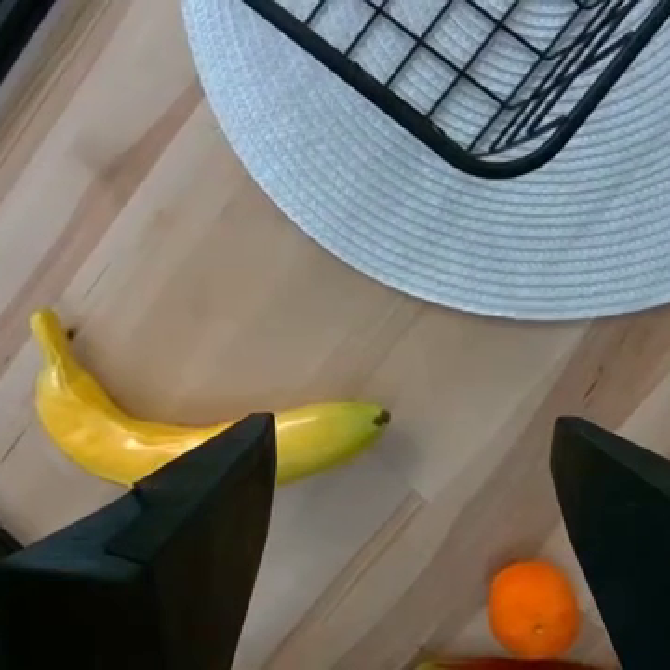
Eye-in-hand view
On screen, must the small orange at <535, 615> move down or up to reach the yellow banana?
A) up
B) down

A)

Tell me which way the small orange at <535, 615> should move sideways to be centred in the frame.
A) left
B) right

A)

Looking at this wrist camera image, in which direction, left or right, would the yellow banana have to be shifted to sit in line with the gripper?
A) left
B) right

B)

